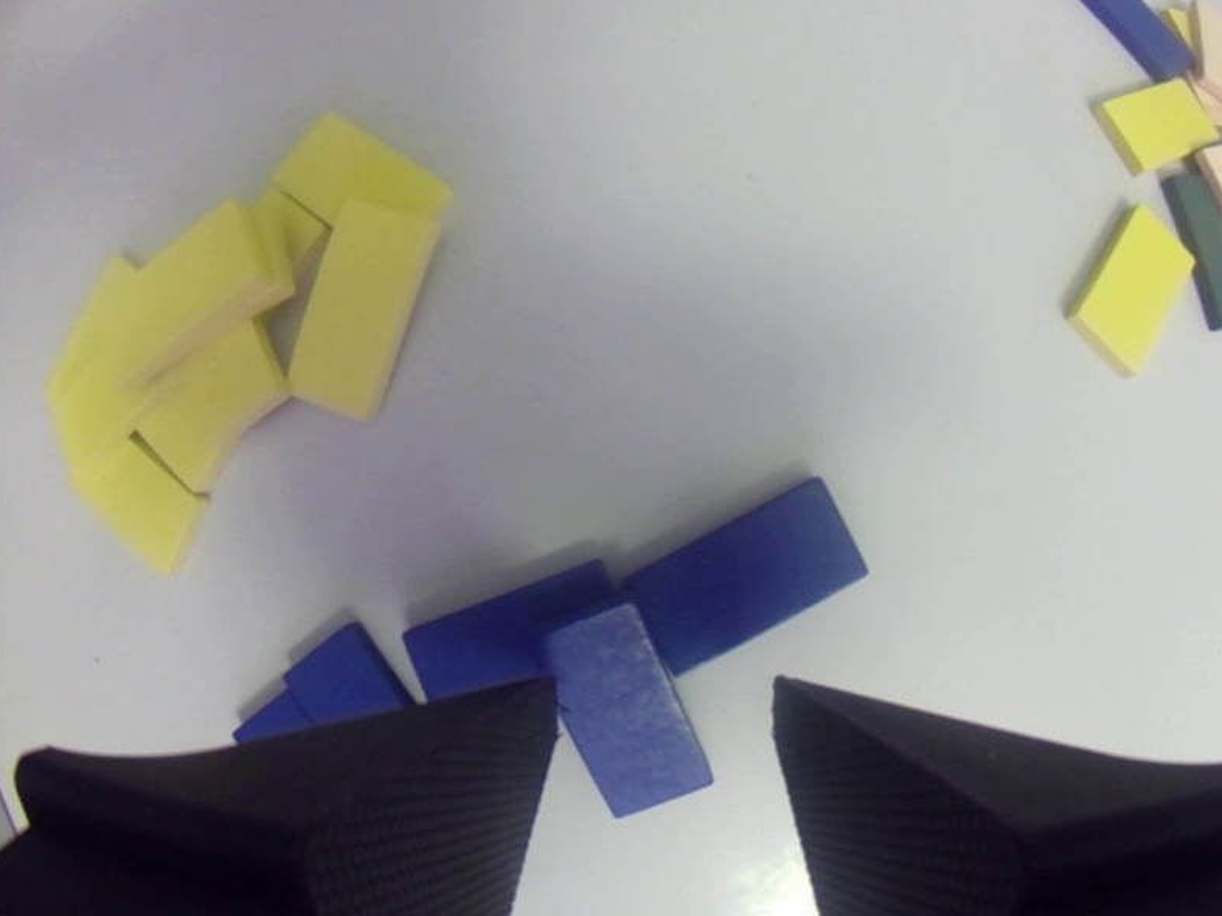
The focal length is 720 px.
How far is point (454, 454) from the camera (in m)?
0.136
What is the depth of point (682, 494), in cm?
13.7
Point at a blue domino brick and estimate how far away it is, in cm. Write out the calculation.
Location: (774, 561)
Edge pixels: (648, 629), (844, 525)
Size in pixels = √((844 - 648)² + (629 - 525)²) = 222 px
Physical size ≈ 4.1 cm
Depth = focal length × physical size / size in pixels = 720 × 4.1 / 222 = 13.3 cm
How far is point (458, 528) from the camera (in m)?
0.136
